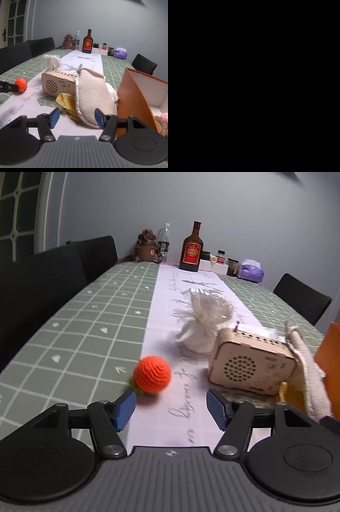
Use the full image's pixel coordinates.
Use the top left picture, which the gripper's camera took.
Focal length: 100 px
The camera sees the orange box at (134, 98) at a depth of 6.6 in.
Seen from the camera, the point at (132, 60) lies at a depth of 42.5 in.
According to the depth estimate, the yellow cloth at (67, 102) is 9.3 in from the camera.
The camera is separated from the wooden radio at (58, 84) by 10.1 in.
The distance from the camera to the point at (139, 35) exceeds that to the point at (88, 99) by 27.8 in.
